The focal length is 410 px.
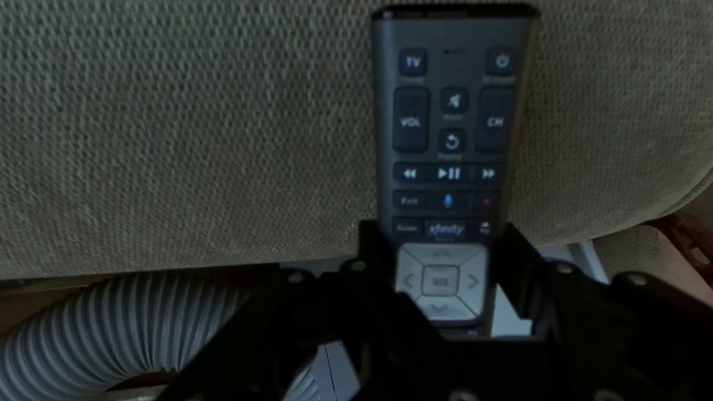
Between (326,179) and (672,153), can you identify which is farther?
(672,153)

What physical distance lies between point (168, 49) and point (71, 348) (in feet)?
1.45

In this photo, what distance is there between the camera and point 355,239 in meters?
0.21

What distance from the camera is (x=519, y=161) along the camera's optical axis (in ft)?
0.62

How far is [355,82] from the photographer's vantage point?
153 mm

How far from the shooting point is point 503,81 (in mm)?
121

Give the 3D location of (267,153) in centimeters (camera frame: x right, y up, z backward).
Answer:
(-3.7, 2.0, -16.5)

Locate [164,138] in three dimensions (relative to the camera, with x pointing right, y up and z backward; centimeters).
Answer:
(-7.4, 2.4, -15.5)

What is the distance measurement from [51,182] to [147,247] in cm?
5.2

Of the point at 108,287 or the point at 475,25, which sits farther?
the point at 108,287

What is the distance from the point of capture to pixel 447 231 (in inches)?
5.70

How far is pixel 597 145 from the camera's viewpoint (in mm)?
191

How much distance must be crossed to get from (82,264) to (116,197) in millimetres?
66

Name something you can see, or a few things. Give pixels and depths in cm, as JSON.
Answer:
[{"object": "ribbed grey hose", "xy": [139, 328], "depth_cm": 46.3}, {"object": "dark remote control", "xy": [450, 139], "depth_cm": 12.9}]

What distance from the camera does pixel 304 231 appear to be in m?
0.20

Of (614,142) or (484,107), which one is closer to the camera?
(484,107)

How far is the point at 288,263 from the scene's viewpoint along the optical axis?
242mm

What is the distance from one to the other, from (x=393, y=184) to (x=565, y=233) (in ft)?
0.52
